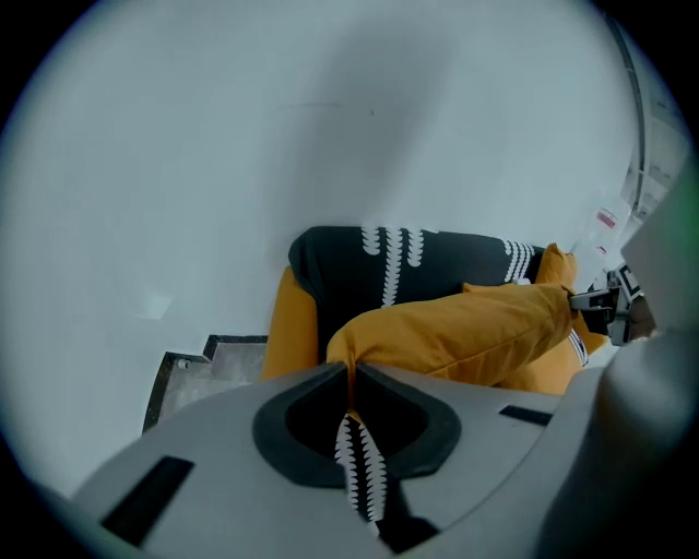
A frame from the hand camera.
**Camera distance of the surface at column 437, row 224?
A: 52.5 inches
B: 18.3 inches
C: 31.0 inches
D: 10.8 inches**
B

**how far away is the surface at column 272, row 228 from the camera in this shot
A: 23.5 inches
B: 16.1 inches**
B

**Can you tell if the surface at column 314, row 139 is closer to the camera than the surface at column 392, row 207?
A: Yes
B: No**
A

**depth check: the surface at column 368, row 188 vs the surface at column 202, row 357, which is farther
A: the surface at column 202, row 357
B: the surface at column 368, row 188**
A

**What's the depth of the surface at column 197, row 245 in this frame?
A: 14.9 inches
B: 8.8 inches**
A

